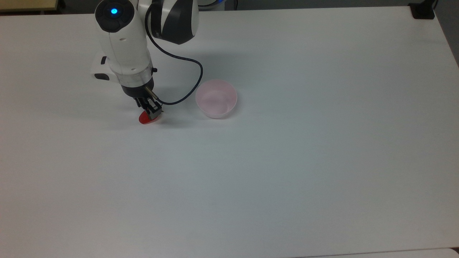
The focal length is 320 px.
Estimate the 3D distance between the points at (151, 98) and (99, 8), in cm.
25.6
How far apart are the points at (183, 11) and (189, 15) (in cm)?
1.6
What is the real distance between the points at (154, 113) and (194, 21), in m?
0.25
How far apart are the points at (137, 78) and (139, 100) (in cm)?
11.9
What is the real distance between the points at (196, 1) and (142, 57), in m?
0.16
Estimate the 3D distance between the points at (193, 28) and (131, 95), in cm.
22.1
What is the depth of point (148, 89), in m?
0.74
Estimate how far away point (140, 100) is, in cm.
78.4
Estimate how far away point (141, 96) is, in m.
0.75
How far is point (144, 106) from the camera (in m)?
0.80
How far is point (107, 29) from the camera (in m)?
0.56
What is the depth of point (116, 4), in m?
0.56
